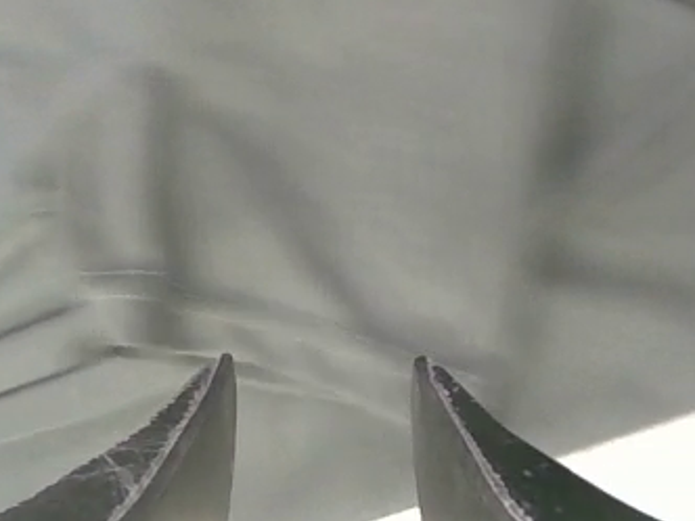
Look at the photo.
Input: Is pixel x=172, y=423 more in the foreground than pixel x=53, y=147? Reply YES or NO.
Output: YES.
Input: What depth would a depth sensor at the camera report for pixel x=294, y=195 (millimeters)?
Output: 203
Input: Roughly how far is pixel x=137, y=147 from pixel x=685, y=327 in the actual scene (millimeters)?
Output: 151
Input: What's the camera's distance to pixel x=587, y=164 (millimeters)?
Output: 176
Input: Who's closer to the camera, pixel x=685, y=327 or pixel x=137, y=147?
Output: pixel x=685, y=327
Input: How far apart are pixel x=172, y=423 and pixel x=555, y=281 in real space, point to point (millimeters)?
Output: 100
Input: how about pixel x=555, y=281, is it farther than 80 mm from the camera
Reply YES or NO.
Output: YES.
